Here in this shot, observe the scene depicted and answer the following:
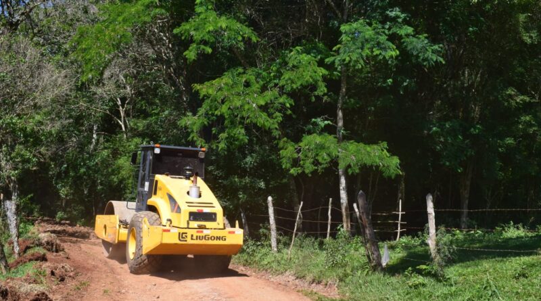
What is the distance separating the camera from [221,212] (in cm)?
1180

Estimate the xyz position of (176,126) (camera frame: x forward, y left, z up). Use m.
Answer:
(20.67, 3.38, 0.85)

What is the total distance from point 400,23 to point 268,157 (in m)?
5.93

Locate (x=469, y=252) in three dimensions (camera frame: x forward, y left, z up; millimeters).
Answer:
(14453, -4991, -2559)

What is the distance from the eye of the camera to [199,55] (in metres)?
19.7

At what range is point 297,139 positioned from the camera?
19.5m

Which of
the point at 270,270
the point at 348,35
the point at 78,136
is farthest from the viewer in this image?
the point at 78,136

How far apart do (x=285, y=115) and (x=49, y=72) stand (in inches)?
310

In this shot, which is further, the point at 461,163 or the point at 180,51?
the point at 461,163

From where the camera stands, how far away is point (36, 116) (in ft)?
55.2

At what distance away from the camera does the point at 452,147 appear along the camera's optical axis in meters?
19.4

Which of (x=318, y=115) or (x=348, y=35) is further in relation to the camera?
(x=318, y=115)

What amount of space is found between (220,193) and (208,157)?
4.31 feet

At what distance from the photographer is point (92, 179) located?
82.8ft

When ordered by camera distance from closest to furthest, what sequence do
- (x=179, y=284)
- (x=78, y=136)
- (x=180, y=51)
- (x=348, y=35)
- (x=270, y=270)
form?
1. (x=179, y=284)
2. (x=270, y=270)
3. (x=348, y=35)
4. (x=180, y=51)
5. (x=78, y=136)

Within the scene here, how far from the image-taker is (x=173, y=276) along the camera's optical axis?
11.8 meters

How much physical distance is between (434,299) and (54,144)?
59.1ft

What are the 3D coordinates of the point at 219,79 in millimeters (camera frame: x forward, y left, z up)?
(16734, 1481, 2060)

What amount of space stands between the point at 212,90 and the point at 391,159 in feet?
17.9

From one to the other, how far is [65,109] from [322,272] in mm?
14253

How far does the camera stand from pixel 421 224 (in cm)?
2728

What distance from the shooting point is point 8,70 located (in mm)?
16938

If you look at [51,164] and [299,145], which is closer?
[299,145]
